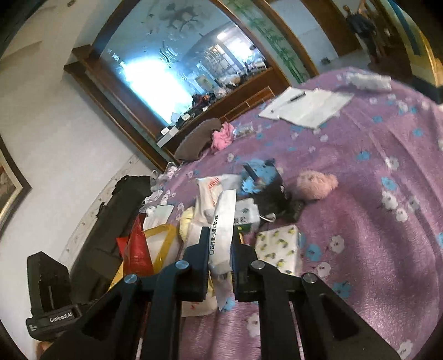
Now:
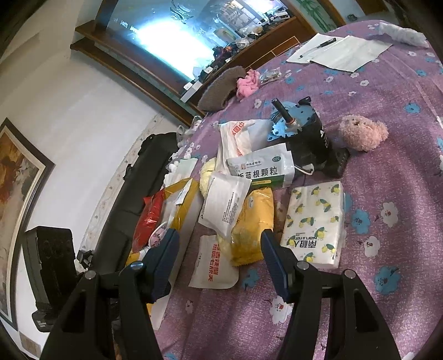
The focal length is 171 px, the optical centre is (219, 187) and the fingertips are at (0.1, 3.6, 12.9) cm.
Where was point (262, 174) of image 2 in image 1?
[234, 222]
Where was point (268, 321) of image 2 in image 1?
[247, 336]
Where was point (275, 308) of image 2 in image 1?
[251, 324]
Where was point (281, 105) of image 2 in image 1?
[250, 168]
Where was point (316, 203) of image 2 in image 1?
[276, 243]
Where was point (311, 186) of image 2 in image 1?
[272, 230]
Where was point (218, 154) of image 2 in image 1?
[196, 205]
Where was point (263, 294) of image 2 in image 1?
[240, 316]
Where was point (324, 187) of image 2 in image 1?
[282, 230]
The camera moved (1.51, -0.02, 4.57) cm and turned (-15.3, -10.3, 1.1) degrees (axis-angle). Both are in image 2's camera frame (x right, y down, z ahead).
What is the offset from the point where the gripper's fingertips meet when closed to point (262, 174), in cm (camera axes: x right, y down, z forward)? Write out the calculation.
In image 1: (234, 222)
Lens distortion: small
Corrected for the turn = (234, 222) rotated by (15.3, 10.3, -1.1) degrees = (266, 176)
Shift in x = 266 − 262 = 4 px, too small to triangulate
Estimated depth ≈ 17.2 cm
Right of the camera = (x − centre x) × depth ÷ focal length = (262 − 219) × 17.2 ÷ 171 = 4.3 cm
Down from the camera = (y − centre y) × depth ÷ focal length = (174 − 187) × 17.2 ÷ 171 = -1.3 cm
From the fingertips = (right, down, depth) − fingertips = (4.3, -1.3, 17.2) − (0.1, 3.6, 12.9) = (4.2, -4.9, 4.3) cm
If I closed now, would that point be between the fingertips? no
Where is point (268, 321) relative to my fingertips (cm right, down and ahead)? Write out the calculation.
In image 1: (247, 336)
Lens distortion: too large to triangulate
Estimated depth ≈ 11.2 cm
Right of the camera ≈ 4.4 cm
Down from the camera ≈ 11.9 cm
From the fingertips = (right, down, depth) − fingertips = (4.4, 11.9, 11.2) − (0.1, 3.6, 12.9) = (4.3, 8.3, -1.7) cm
If I closed now, would that point be between the fingertips? no
